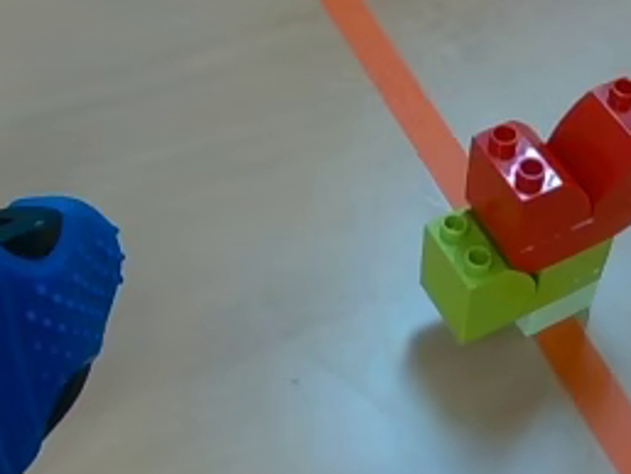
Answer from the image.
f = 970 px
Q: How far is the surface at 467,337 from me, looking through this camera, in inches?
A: About 13.7 in.
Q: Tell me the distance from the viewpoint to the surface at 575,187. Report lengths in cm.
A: I'd estimate 30.2 cm.
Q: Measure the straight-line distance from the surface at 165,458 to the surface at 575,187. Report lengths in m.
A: It's about 0.170 m.
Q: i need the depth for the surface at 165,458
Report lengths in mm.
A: The surface at 165,458 sits about 349 mm away.
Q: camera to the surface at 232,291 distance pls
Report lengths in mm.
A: Roughly 385 mm.
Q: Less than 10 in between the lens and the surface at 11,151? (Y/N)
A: N
